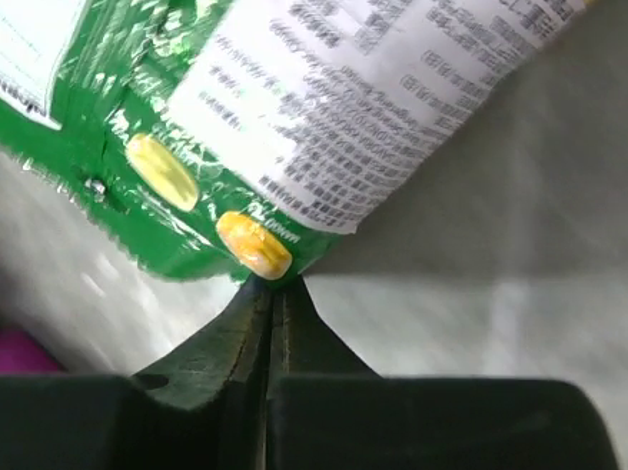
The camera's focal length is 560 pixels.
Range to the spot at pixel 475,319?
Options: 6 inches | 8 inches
6 inches
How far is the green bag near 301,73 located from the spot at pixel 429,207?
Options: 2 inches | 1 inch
2 inches
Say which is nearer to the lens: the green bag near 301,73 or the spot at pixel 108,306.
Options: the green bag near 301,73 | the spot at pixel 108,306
the green bag near 301,73
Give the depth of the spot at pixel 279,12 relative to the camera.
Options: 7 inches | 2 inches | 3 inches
3 inches
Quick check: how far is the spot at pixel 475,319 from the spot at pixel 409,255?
1 inch
